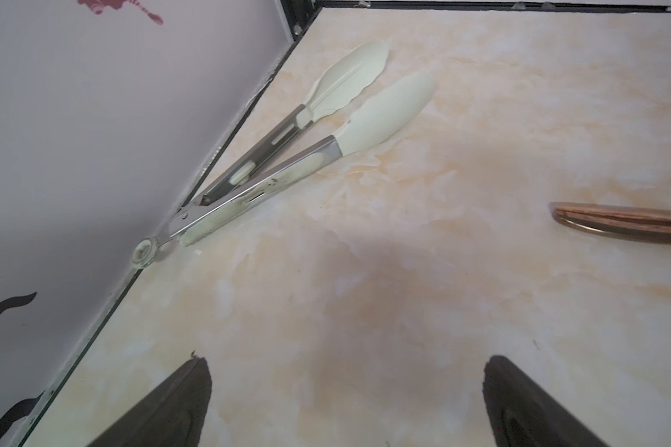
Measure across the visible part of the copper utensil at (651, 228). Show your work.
Real span ≈ 1.9 cm
Opposite edges: (650, 241), (653, 208)
Span in the image = √((653 − 650)² + (241 − 208)²) = 33 px
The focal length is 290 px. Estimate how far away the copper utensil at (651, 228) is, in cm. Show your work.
Depth = focal length × real span / span in the image = 290 × 1.9 / 33 = 16.7 cm
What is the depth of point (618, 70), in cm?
22.2
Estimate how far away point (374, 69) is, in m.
0.263
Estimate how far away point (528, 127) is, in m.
0.214
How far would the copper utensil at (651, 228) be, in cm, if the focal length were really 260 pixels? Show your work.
Depth = focal length × real span / span in the image = 260 × 1.9 / 33 = 15.0 cm
